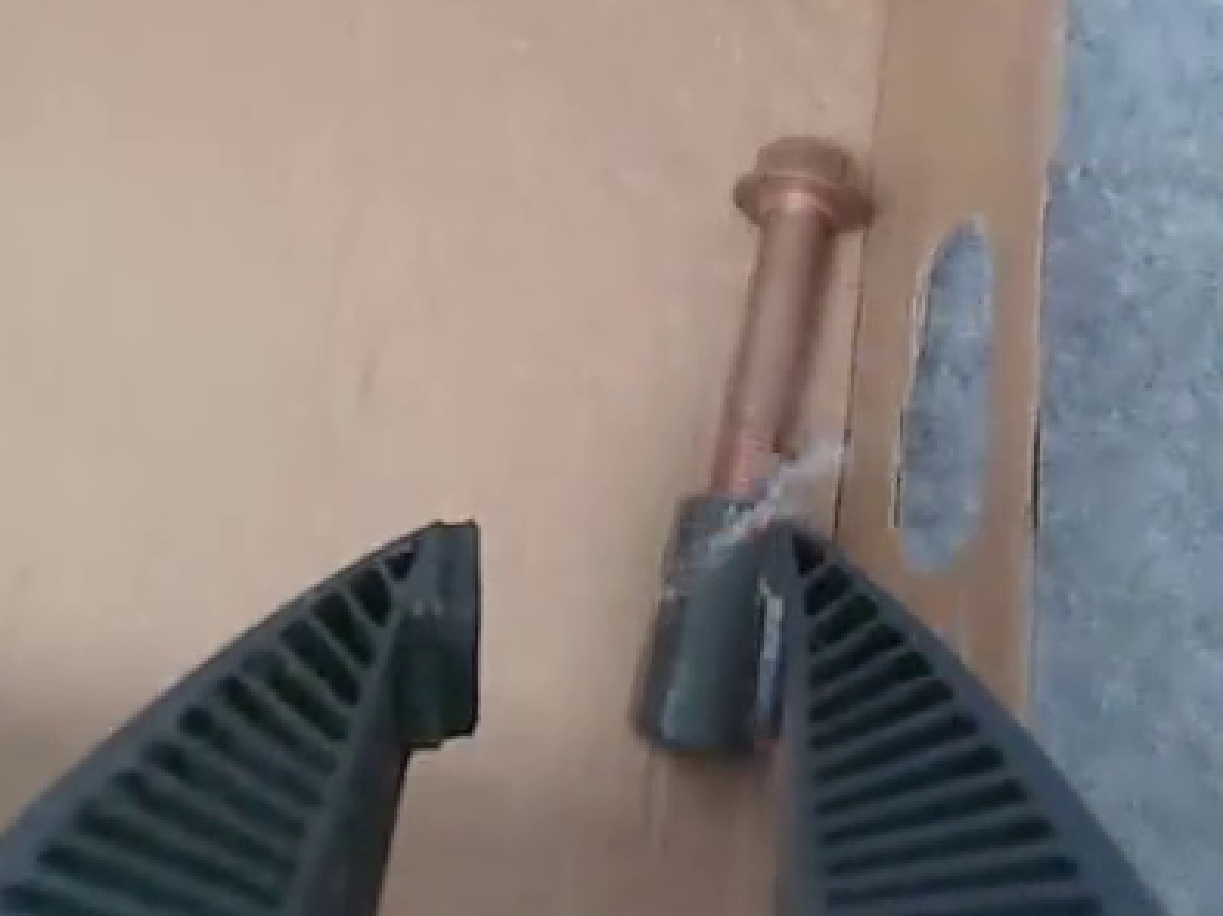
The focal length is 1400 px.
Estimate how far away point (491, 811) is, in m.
0.193
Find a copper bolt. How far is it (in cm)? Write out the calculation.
Pixel: (799, 190)
Edge pixels: (782, 455), (807, 136)
Size in the image = √((807 - 782)² + (455 - 136)²) = 320 px
True size ≈ 5.4 cm
Distance from the camera = focal length × true size / size in the image = 1400 × 5.4 / 320 = 23.6 cm
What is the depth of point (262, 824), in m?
0.093
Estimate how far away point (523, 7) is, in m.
0.237
